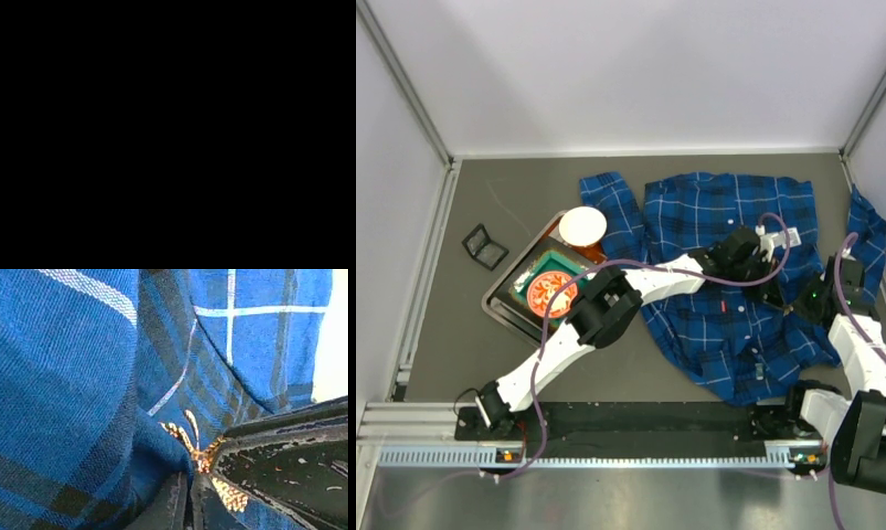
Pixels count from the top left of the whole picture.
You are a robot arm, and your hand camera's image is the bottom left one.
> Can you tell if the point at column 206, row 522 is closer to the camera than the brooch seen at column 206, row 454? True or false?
true
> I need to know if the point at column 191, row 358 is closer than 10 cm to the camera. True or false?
false
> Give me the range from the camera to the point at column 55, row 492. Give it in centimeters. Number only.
9.5
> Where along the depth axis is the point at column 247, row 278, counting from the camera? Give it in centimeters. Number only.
19.0
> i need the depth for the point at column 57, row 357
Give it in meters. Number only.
0.085
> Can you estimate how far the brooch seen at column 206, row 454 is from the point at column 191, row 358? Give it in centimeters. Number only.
4.2
